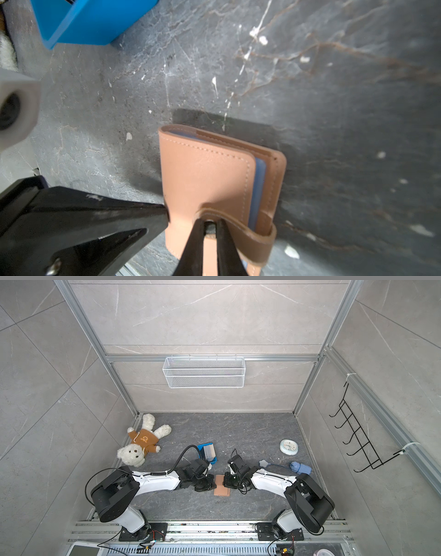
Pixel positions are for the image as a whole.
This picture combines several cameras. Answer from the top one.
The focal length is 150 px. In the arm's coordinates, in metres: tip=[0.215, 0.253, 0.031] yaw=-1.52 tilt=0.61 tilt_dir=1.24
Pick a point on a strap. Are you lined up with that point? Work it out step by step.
Strap: pixel (260, 240)
Spot straight below the gripper: (209, 226)
Offset right in the image ≈ 0.029 m
Offset up in the image ≈ 0.003 m
Image right, in the arm's axes = (cos(yaw), sin(yaw)) = (cos(-1.52), sin(-1.52)) = (0.051, -0.999)
Image up, in the arm's axes = (-sin(yaw), cos(yaw)) = (0.999, 0.051)
Move = offset right × image right + offset up × image up = 0.029 × (0.051, -0.999) + 0.003 × (0.999, 0.051) = (0.004, -0.029) m
Target = tip + move = (0.215, 0.253) + (0.004, -0.029) = (0.219, 0.224) m
Length of the move = √(0.004² + (-0.029)²) = 0.029 m
Lined up (within 0.02 m)? 0.029 ≥ 0.02, so no
